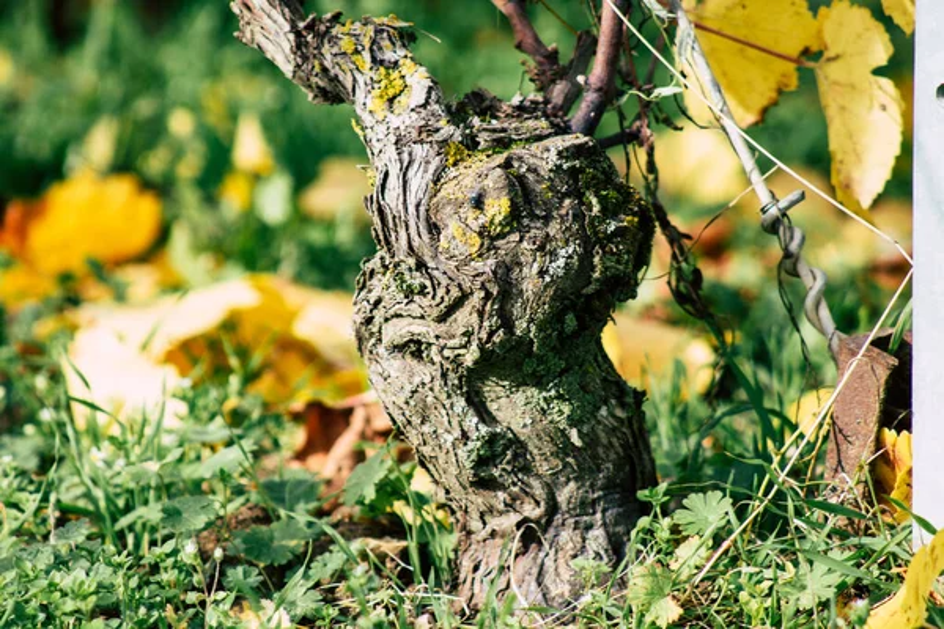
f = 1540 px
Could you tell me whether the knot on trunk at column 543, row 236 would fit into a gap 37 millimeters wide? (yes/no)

No.

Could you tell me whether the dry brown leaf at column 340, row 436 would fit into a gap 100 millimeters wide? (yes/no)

Yes.

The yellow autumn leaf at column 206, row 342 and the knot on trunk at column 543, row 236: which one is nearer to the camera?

The knot on trunk.

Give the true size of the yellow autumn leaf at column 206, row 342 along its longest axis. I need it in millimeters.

About 152 millimeters.

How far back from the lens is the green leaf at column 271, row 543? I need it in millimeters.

About 605 millimeters.

